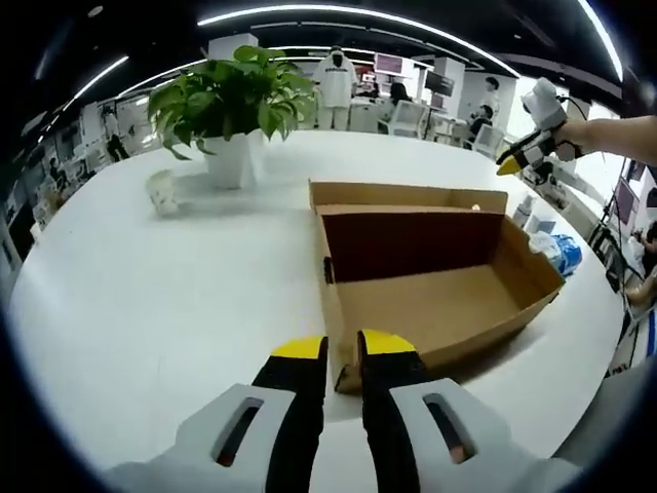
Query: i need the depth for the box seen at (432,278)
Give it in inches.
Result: 10.8 inches
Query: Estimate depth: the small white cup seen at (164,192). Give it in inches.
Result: 12.8 inches
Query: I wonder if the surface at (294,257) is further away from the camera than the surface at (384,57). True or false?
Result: false
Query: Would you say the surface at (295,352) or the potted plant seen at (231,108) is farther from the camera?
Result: the potted plant seen at (231,108)
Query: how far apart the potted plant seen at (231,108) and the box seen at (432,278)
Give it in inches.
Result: 16.9 inches
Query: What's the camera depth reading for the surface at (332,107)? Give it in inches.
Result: 91.8 inches
